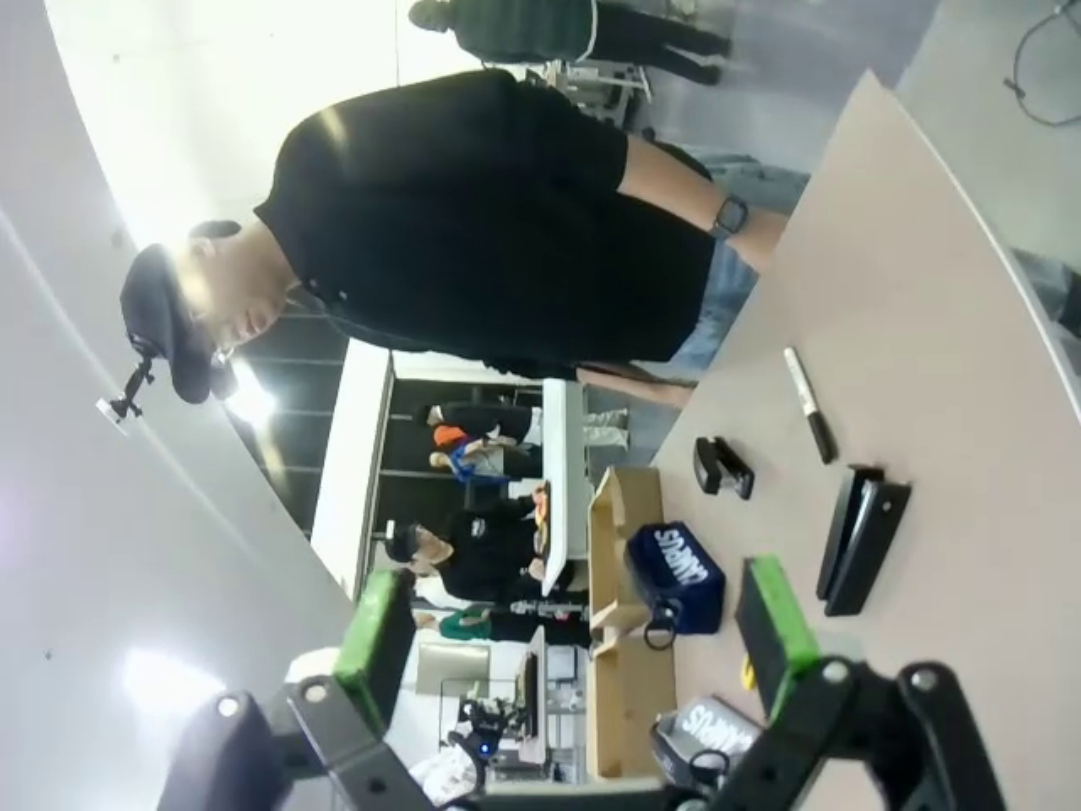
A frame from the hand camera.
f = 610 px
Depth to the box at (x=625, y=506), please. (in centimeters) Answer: 95.9
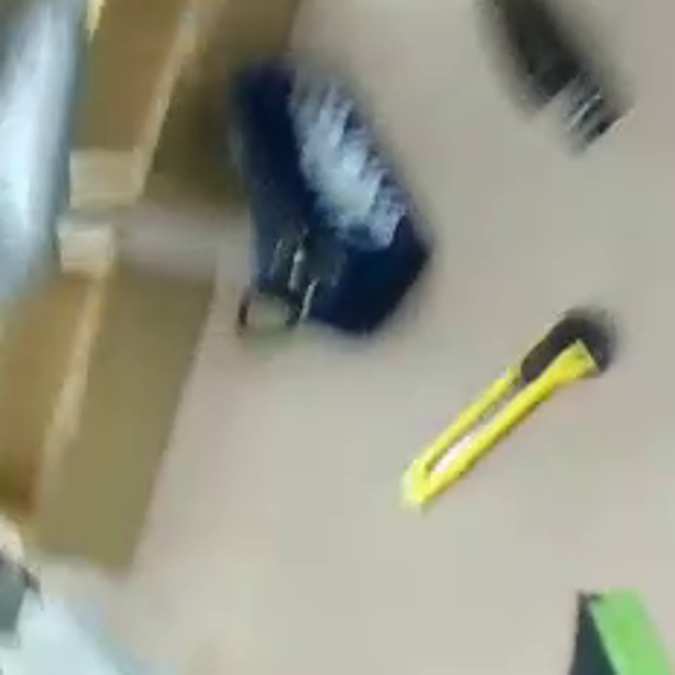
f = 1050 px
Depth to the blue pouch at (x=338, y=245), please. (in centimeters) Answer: 57.3
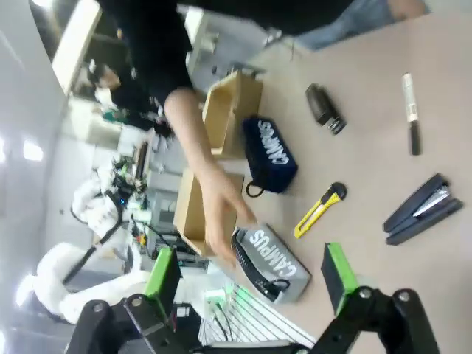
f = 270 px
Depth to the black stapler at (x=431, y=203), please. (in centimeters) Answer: 28.0
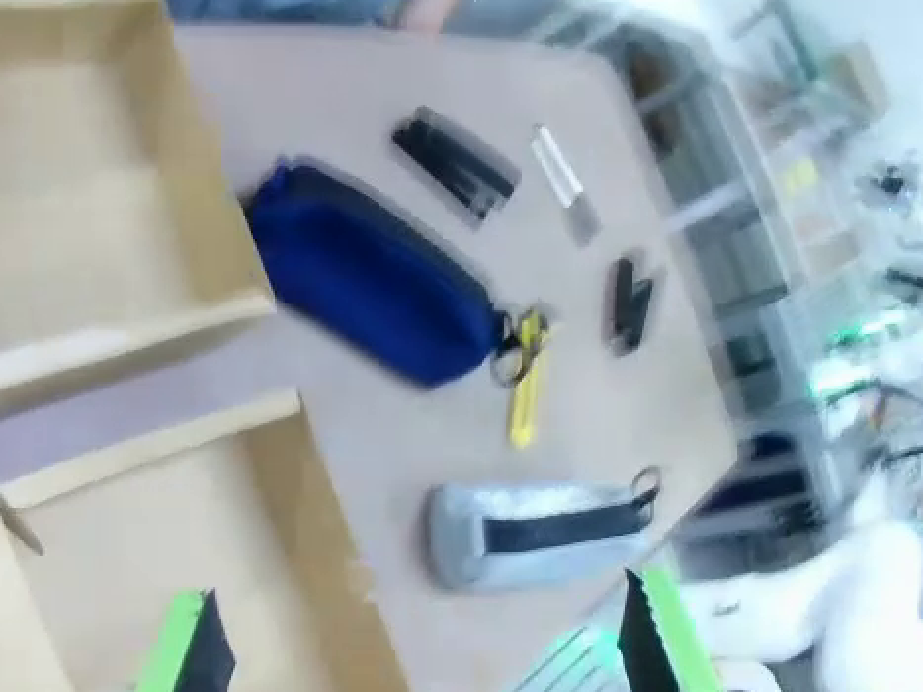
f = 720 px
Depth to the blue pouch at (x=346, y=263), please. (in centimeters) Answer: 50.9
